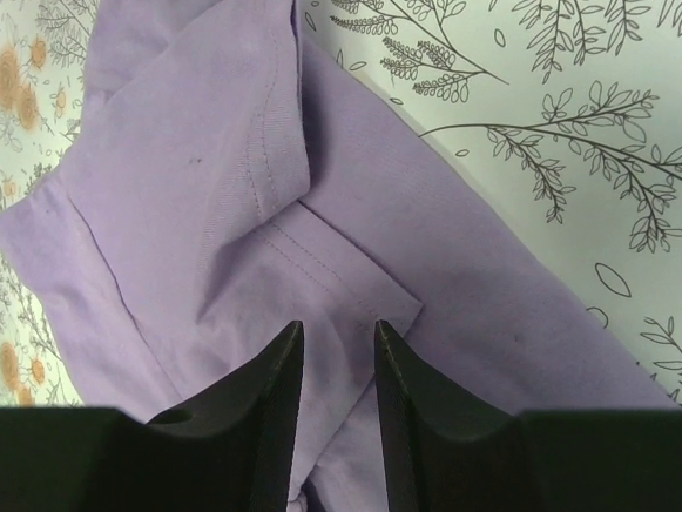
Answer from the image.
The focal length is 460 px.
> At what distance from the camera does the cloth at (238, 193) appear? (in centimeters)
16.1 cm.
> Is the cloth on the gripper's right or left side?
Left.
